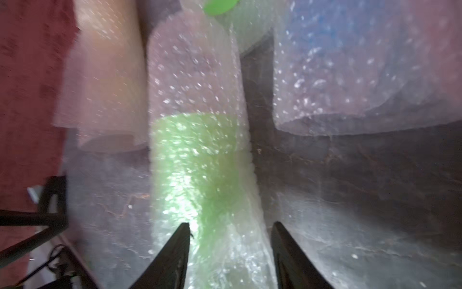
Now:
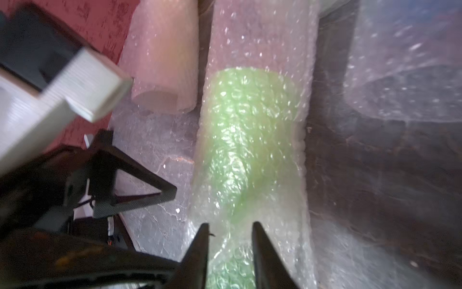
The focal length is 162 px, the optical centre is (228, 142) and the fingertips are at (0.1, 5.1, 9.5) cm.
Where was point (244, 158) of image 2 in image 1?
[193, 199]
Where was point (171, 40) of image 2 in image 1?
[114, 80]
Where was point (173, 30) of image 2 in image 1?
[116, 69]
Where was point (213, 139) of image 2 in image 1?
[163, 186]
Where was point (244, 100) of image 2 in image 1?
[183, 145]
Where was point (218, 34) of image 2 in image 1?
[153, 84]
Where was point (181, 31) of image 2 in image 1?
[124, 69]
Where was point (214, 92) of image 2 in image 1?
[156, 140]
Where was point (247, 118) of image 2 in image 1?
[190, 161]
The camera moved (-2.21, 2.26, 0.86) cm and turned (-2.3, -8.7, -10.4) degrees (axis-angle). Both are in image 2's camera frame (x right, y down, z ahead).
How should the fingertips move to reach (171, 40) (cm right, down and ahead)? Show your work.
Same point in image 1: (114, 80)
Lens distortion: small, but non-square pixels can throw off triangulation
Depth ≈ 23.1 cm
Right of the camera ≈ -8.1 cm
Down from the camera ≈ -13.5 cm
From the fingertips = (right, down, depth) − fingertips = (-8.1, -13.5, 23.1) − (0.1, 5.1, 9.5) = (-8.2, -18.6, 13.6) cm
Would closing now pinch that exact spot? no
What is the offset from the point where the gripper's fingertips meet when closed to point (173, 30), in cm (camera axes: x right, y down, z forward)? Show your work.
Same point in image 1: (116, 69)
Lens distortion: small, but non-square pixels can throw off triangulation
Depth ≈ 23.7 cm
Right of the camera ≈ -8.0 cm
Down from the camera ≈ -15.2 cm
From the fingertips = (right, down, depth) − fingertips = (-8.0, -15.2, 23.7) − (0.1, 5.1, 9.5) = (-8.1, -20.3, 14.2) cm
Would closing now pinch that exact spot? no
